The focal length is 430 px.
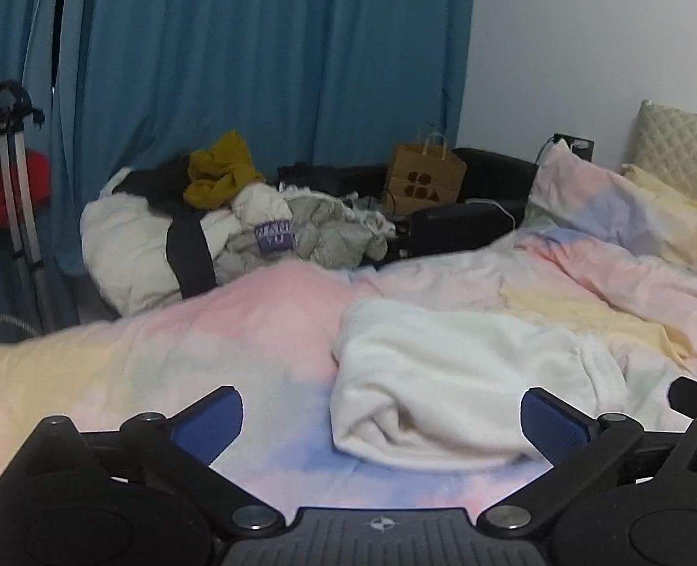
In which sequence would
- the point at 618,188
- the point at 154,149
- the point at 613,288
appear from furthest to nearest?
the point at 154,149
the point at 618,188
the point at 613,288

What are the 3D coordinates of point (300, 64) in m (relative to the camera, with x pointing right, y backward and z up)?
(-0.209, -1.639, 0.898)

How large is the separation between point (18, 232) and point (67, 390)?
43.01 inches

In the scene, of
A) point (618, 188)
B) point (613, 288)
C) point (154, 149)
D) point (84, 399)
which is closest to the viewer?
point (84, 399)

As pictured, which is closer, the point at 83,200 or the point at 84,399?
the point at 84,399

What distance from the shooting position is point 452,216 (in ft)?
4.380

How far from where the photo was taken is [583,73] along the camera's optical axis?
138.6 cm

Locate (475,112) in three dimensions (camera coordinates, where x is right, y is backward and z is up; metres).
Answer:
(0.607, -1.966, 0.842)

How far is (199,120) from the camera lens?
1.538m

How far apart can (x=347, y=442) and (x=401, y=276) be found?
0.436 metres

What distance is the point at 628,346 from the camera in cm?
64.6

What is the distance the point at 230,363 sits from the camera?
1.946 ft

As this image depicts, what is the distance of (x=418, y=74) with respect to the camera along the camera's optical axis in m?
1.935

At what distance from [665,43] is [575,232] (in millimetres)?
867

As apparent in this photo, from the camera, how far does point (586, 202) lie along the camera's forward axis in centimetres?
103.5

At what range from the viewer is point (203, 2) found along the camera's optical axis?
133.1 cm

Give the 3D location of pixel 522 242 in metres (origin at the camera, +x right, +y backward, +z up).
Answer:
(0.446, -1.065, 0.106)

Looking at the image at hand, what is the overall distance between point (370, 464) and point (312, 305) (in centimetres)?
31.8

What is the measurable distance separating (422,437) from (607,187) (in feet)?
2.938

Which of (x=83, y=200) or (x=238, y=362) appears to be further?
(x=83, y=200)

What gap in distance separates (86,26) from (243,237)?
1.029m

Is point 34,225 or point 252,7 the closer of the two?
point 34,225

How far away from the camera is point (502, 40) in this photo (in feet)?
5.580
